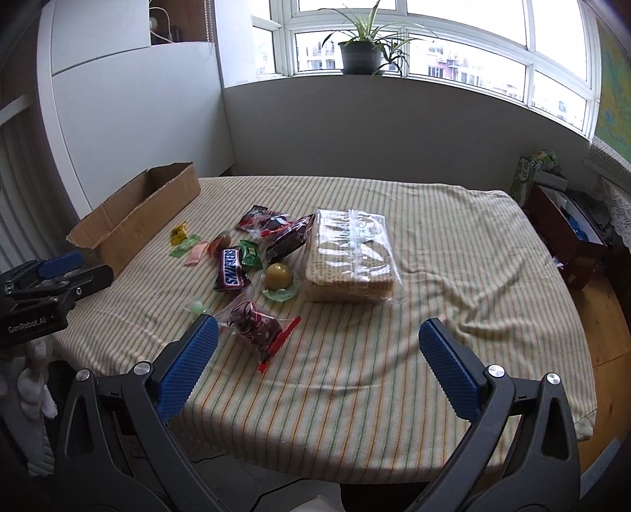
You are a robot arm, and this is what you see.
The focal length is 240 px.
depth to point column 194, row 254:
28.9 centimetres
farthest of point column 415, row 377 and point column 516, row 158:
Point column 516, row 158
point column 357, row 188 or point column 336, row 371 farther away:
Point column 357, row 188
